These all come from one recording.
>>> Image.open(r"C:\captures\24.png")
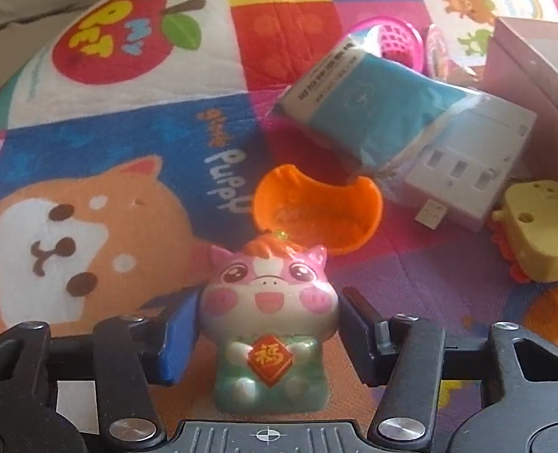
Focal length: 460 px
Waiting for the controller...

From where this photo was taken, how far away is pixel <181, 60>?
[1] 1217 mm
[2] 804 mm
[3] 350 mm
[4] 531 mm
3
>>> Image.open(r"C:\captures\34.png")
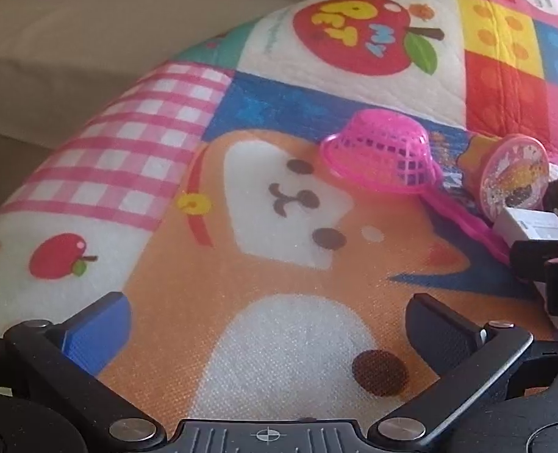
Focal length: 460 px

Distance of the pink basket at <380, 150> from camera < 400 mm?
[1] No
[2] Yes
2
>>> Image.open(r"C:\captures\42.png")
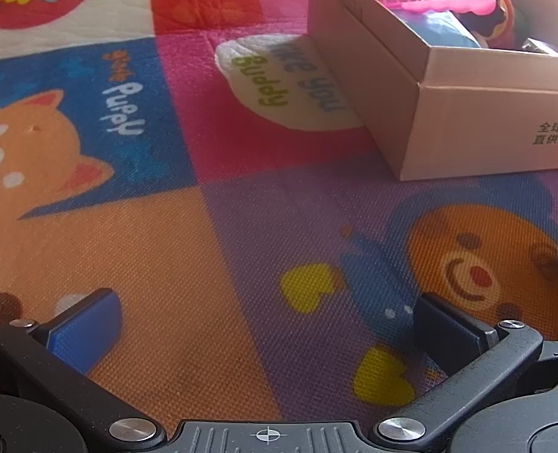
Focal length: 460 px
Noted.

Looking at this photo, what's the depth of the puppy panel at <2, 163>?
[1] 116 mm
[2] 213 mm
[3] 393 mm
2
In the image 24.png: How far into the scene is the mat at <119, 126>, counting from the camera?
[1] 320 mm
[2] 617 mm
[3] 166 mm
1
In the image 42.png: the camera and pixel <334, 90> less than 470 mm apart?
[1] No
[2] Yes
2
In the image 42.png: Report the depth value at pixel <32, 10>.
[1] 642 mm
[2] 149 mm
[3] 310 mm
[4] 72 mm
3
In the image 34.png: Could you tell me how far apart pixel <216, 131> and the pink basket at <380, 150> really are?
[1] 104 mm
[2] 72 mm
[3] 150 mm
1
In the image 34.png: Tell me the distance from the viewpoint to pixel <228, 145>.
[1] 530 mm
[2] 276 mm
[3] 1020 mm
2
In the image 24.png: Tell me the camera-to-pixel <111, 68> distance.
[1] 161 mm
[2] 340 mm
2
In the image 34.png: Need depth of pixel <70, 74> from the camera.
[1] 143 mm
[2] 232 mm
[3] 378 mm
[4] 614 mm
4
